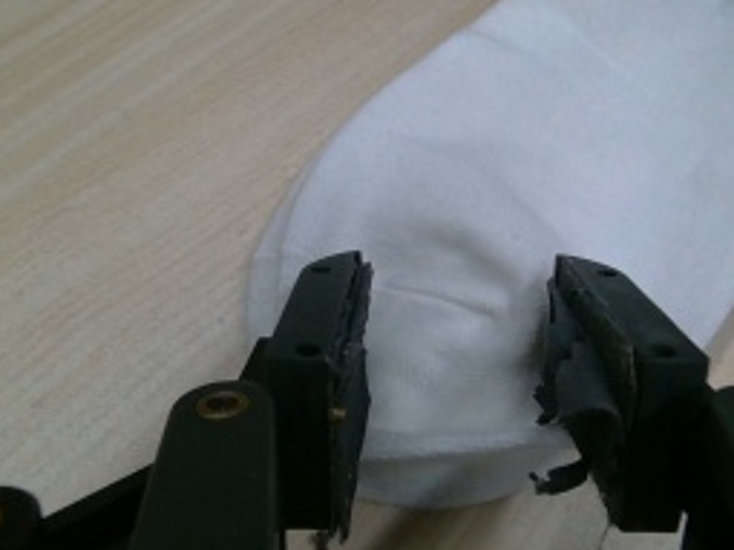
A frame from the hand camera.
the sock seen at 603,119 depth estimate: 5 inches
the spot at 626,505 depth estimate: 3 inches
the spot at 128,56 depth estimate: 6 inches
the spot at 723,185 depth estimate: 5 inches
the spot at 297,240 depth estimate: 4 inches
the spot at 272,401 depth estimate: 3 inches
